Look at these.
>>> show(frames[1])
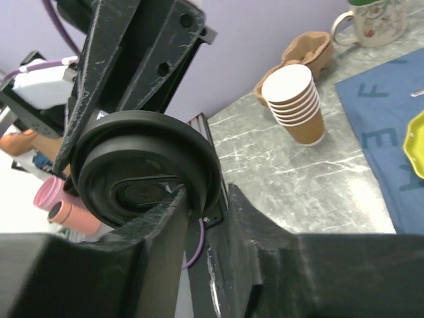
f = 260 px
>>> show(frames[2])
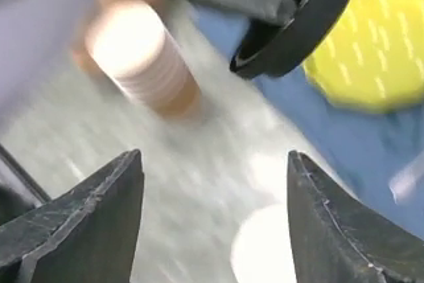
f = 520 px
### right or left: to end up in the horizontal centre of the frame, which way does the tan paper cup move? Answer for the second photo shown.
right

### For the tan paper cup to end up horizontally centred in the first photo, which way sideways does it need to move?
left

